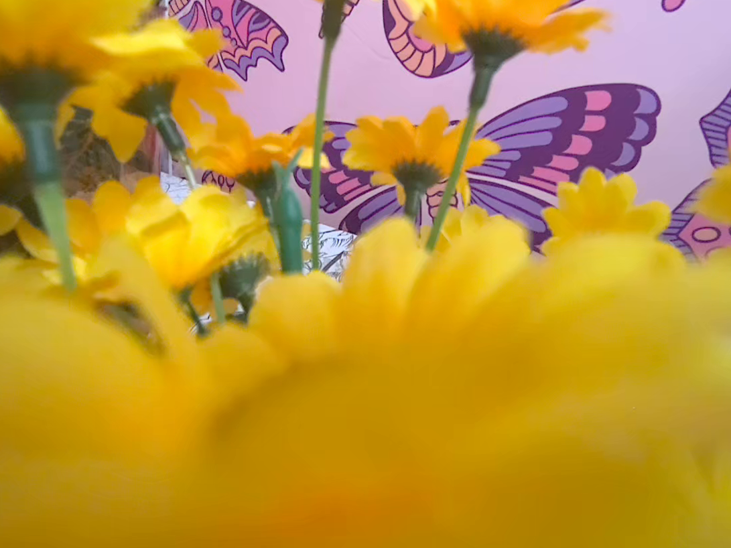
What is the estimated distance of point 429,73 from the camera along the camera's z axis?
14.85 inches

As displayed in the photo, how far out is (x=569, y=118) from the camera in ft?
1.16

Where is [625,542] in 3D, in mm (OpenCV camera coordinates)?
(32, 31, 61)

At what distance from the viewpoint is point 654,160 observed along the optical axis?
343 millimetres

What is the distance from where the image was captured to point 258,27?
0.42 m

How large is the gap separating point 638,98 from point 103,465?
39.3 centimetres

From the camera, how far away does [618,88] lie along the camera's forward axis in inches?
13.09

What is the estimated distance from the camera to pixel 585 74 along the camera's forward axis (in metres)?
0.34

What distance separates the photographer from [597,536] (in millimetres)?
52

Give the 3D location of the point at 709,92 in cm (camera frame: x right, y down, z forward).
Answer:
(24.0, -12.0, 31.3)

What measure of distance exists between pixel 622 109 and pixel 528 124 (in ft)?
0.22

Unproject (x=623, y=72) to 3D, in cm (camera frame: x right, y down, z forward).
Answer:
(19.0, -14.1, 32.7)

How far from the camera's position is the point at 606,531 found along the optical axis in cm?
6.0

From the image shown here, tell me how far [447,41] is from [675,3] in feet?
1.04

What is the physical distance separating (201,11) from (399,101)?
0.763 feet

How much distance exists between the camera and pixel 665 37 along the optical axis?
310 millimetres
